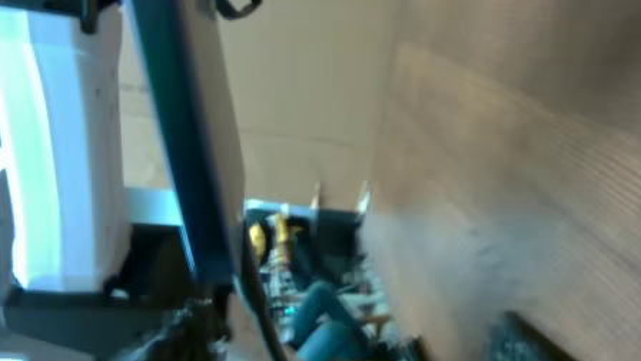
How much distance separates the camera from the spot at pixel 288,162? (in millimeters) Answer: 1031 millimeters
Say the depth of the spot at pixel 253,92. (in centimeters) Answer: 96.5 centimeters
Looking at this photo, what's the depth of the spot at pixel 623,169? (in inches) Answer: 12.3 inches
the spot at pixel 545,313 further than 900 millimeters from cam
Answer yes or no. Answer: No
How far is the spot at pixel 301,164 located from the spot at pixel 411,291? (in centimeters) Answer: 42.2 centimeters
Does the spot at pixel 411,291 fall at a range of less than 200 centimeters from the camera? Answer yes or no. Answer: Yes
